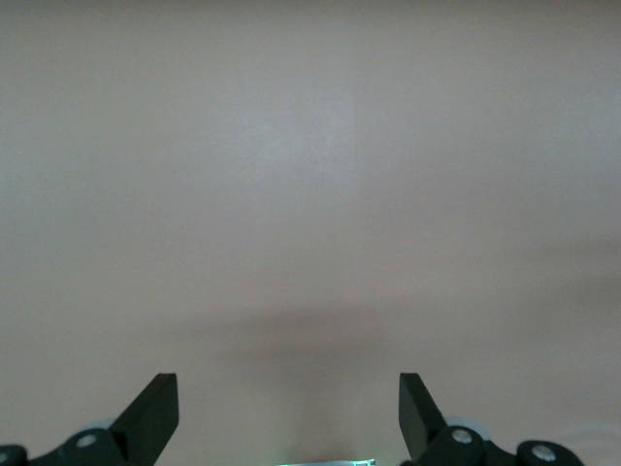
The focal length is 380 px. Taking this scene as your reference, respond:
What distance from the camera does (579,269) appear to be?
611mm

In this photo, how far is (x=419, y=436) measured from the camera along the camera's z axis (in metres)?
0.12

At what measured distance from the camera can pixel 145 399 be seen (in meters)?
0.13

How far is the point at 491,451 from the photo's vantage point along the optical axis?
100 mm

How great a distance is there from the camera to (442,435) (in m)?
0.10

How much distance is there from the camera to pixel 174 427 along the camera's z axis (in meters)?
0.15

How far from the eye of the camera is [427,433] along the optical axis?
0.11 m

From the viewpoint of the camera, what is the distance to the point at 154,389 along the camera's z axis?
0.439ft

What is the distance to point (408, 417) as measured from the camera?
0.440 feet

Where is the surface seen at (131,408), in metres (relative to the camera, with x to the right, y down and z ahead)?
(-0.060, 0.056, 0.123)
